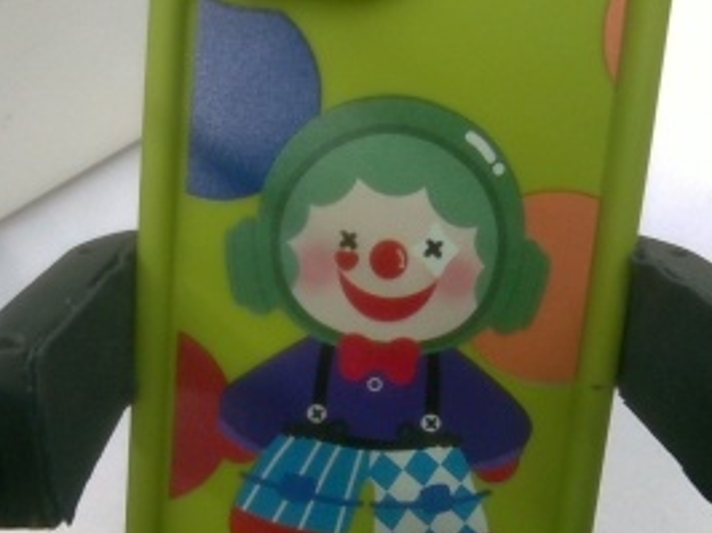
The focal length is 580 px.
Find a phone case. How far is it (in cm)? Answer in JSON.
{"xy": [405, 46], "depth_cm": 7.4}
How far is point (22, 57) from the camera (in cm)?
20.8
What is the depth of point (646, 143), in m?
0.075
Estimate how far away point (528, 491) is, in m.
0.083
